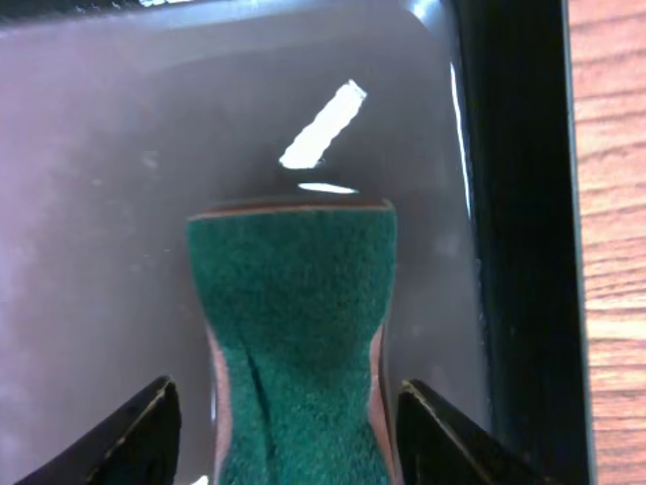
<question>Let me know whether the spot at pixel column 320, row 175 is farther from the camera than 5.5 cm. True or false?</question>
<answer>true</answer>
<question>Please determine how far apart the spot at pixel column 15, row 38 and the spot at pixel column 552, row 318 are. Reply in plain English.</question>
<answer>Approximately 17.2 cm.</answer>
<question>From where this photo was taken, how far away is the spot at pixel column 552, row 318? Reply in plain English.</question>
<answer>I'd say 11.5 cm.</answer>
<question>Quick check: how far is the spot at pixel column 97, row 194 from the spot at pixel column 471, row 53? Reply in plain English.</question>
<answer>approx 12.1 cm</answer>
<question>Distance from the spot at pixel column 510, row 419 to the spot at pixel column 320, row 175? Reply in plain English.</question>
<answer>About 9.6 cm, straight-line.</answer>
